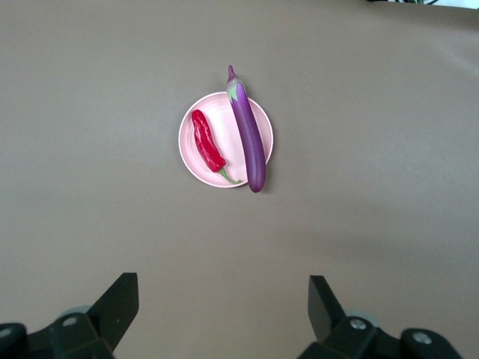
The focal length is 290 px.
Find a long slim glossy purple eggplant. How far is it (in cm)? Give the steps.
Location: (253, 149)
Edge pixels: (239, 129), (257, 125)
Size in pixels = √((257 − 239)² + (129 − 125)²) = 18 px
True size ≈ 3.6 cm
Distance from the camera = focal length × true size / size in pixels = 290 × 3.6 / 18 = 58.0 cm
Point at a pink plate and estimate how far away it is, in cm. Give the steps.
Location: (215, 105)
Edge pixels: (198, 100), (221, 187)
Size in pixels = √((221 − 198)² + (187 − 100)²) = 90 px
True size ≈ 18.9 cm
Distance from the camera = focal length × true size / size in pixels = 290 × 18.9 / 90 = 60.9 cm
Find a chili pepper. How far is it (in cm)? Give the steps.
Location: (215, 162)
Edge pixels: (191, 116), (228, 181)
Size in pixels = √((228 − 191)² + (181 − 116)²) = 75 px
True size ≈ 15.4 cm
Distance from the camera = focal length × true size / size in pixels = 290 × 15.4 / 75 = 59.5 cm
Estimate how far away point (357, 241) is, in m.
0.624
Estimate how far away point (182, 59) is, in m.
0.622
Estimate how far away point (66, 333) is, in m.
0.097
